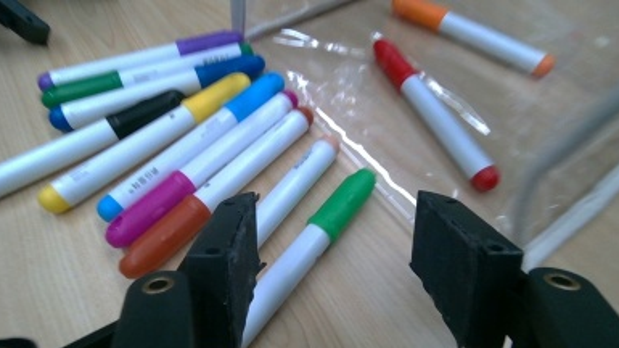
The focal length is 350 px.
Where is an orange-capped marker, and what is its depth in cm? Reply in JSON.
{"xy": [155, 247], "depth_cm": 16.0}
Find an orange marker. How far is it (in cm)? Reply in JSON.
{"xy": [428, 16], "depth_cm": 28.2}
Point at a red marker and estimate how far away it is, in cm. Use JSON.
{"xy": [473, 161], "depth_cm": 19.7}
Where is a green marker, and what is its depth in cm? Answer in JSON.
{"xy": [105, 82], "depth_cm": 21.7}
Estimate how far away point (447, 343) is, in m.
0.157
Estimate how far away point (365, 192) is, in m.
0.188
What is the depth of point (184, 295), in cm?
6.4
